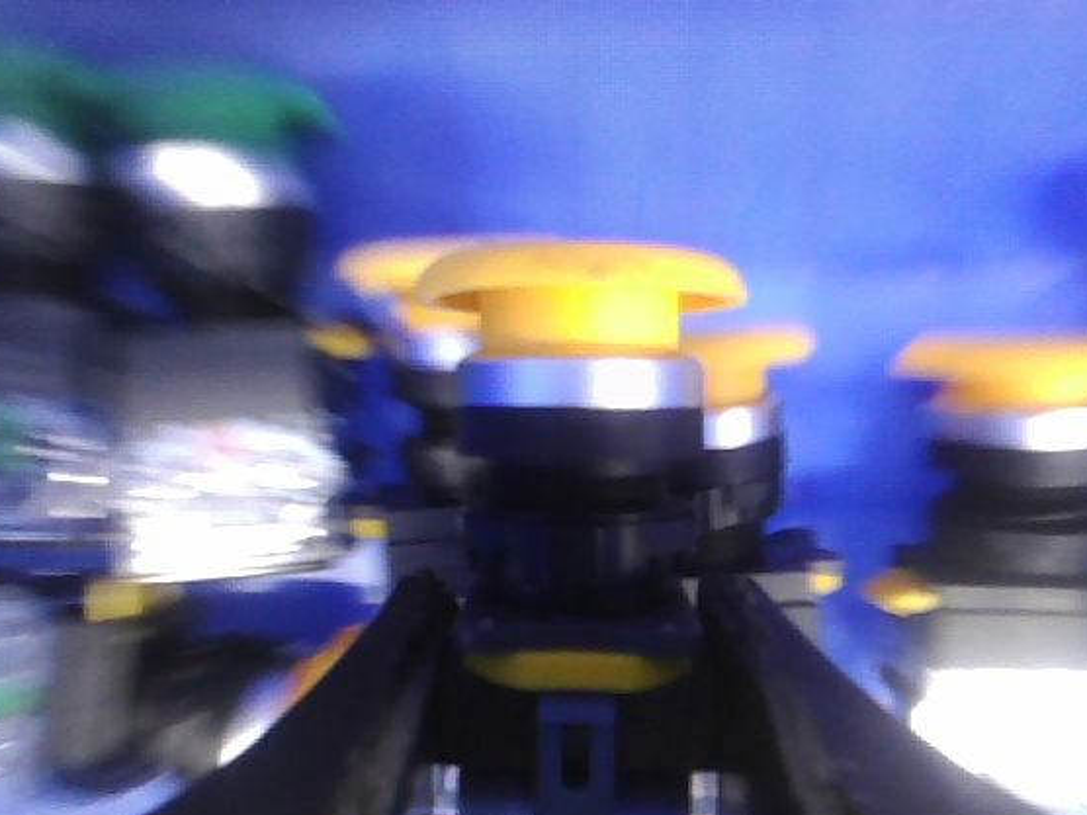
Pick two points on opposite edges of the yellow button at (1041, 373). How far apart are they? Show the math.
Actual size ≈ 1.2 cm
Endpoints: (1041, 337), (1042, 407)
Size in the image = √((1042 - 1041)² + (407 - 337)²) = 70 px
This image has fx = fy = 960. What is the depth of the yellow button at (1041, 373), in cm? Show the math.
Depth = focal length × actual size / size in the image = 960 × 1.2 / 70 = 16.5 cm
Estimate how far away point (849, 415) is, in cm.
19.1
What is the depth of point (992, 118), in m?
0.188
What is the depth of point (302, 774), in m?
0.076
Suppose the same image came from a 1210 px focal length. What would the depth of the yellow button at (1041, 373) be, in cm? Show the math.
Depth = focal length × actual size / size in the image = 1210 × 1.2 / 70 = 20.7 cm
